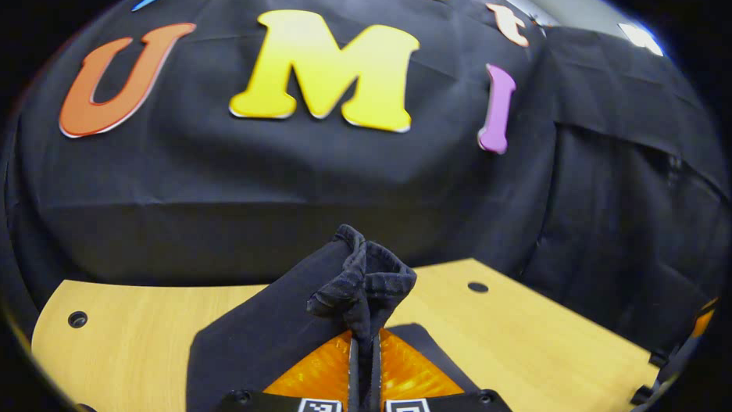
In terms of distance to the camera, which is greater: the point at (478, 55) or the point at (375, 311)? the point at (478, 55)
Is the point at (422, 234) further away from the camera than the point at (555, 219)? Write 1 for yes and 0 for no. 0
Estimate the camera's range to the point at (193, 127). about 299 mm
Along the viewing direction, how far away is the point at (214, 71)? about 288 mm
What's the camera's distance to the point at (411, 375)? about 77 mm
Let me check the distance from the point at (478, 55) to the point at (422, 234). about 547 mm
